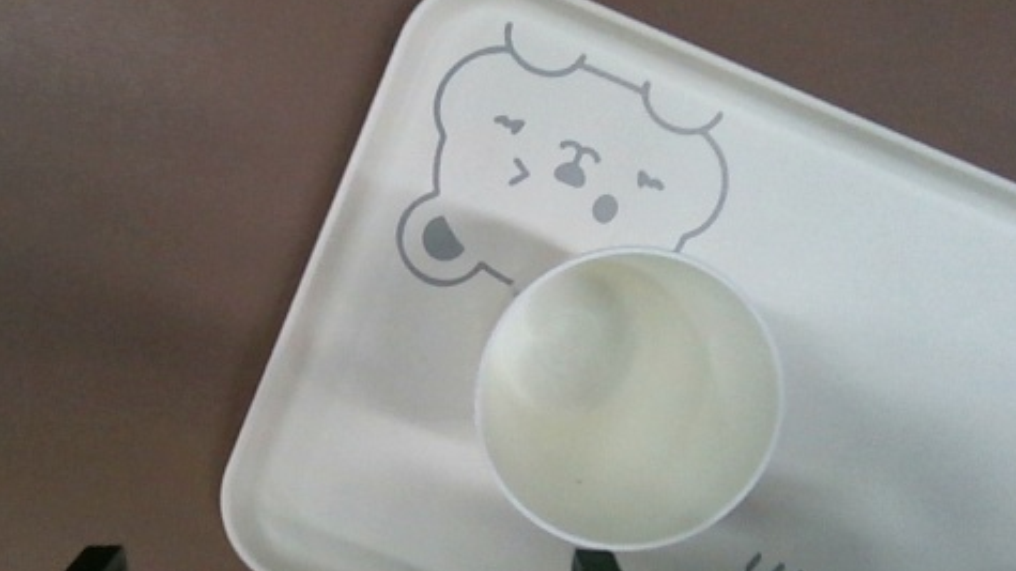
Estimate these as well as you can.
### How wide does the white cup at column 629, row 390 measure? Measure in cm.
9 cm

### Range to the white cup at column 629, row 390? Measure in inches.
11 in

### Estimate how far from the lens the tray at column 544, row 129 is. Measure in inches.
11 in

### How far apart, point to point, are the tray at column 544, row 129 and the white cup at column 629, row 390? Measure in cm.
9 cm

